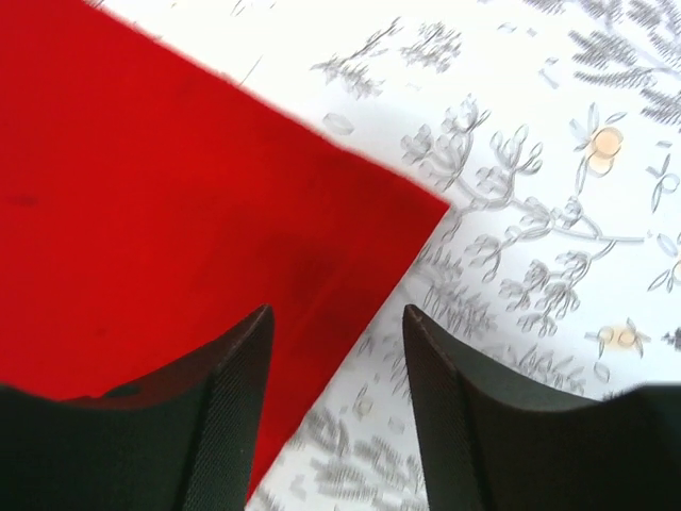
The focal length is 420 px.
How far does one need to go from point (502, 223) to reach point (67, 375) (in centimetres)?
19.6

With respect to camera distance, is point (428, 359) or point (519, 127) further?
point (519, 127)

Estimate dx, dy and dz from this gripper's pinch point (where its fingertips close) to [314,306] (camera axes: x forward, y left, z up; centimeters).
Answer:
(2.5, 1.0, 0.0)

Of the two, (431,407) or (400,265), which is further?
(400,265)

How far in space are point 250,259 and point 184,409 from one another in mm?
109

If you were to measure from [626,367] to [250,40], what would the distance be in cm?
20.1

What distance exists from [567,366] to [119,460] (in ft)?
0.58

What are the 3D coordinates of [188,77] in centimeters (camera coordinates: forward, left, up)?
(15.6, 5.7, 6.9)

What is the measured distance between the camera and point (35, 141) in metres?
0.16

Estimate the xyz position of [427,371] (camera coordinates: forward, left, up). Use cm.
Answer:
(10.1, -2.1, -2.7)

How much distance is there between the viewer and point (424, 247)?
168 mm

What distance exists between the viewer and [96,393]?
18.4 cm

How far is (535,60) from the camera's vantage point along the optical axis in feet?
0.50

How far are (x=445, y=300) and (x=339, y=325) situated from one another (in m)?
0.04

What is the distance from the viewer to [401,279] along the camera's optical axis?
17.1 centimetres

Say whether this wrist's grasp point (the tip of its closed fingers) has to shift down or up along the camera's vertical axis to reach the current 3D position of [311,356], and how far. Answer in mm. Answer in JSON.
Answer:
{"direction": "down", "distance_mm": 22}

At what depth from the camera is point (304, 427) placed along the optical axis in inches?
7.31

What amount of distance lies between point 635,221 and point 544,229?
0.04 meters

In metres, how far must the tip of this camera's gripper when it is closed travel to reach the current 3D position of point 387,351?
0.04

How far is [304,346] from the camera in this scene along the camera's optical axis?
178 millimetres

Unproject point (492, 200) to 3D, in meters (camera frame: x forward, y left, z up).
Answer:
(0.163, -0.059, 0.023)

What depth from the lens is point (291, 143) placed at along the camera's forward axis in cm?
16.1

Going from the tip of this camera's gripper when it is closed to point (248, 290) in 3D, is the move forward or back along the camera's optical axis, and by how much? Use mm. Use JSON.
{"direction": "forward", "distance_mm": 23}

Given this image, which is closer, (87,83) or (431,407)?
(431,407)

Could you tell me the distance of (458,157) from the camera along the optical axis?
0.16 m
